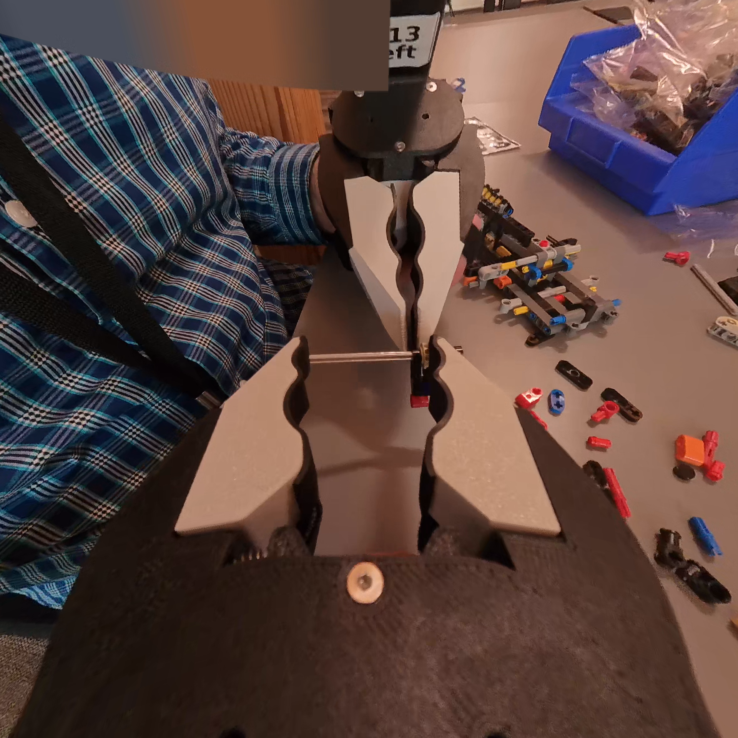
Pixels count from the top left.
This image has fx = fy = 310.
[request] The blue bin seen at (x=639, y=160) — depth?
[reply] roughly 27.7cm
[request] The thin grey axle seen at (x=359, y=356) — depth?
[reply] roughly 14.4cm
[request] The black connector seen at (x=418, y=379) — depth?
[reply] roughly 15.1cm
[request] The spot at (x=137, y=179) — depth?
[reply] roughly 18.3cm
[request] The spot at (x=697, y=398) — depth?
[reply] roughly 18.6cm
